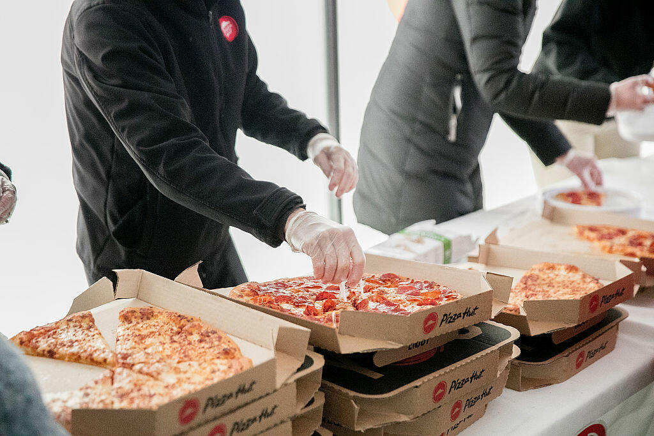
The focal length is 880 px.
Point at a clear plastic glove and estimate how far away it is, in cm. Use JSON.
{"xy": [326, 247], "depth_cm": 134.7}
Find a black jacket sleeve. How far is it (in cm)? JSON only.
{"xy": [167, 127], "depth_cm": 145.4}
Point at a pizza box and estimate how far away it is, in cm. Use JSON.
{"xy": [398, 325], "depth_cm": 112.9}
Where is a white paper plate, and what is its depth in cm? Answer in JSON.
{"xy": [609, 200], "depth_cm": 226.2}
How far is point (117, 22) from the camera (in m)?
1.484
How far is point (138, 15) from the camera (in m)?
1.516
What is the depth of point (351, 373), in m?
1.194
